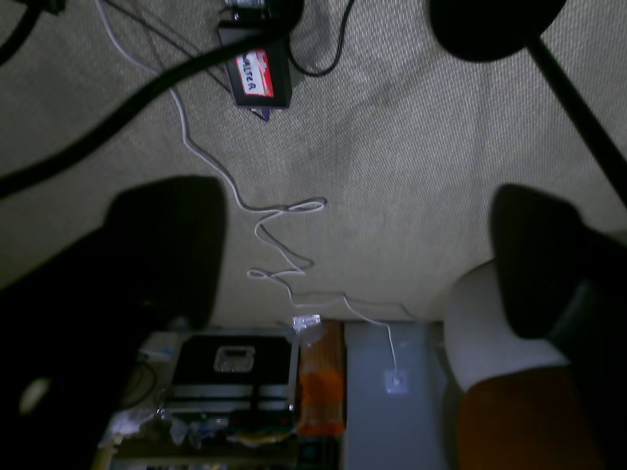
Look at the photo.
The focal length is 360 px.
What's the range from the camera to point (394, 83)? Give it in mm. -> About 649 mm
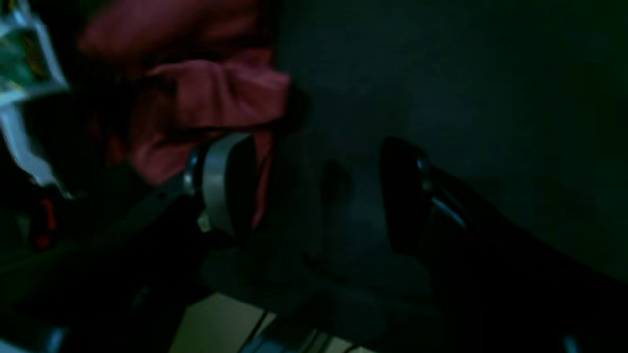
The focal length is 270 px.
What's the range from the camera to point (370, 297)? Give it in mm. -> About 203 mm
